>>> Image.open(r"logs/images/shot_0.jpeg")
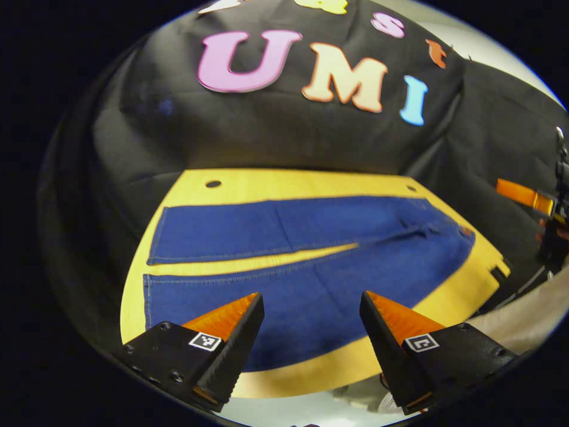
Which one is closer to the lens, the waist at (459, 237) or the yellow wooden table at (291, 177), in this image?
the waist
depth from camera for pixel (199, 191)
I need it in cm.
51.4 centimetres
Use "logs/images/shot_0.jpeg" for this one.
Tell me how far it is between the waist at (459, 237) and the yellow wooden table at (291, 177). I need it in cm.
59.9 centimetres
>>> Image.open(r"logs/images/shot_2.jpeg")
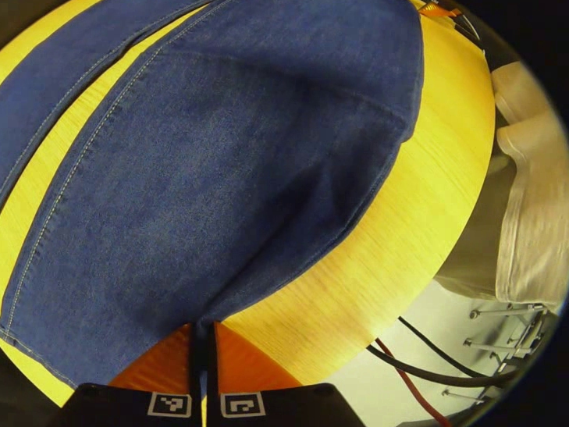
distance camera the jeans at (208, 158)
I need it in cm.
13.2 centimetres
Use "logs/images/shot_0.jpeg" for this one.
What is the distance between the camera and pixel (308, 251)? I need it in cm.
35.0 centimetres
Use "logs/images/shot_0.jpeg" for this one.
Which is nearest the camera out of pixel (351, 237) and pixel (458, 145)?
pixel (351, 237)
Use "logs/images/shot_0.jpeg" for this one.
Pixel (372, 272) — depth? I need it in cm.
30.4 centimetres
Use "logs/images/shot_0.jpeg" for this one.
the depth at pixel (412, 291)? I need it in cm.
26.1 centimetres
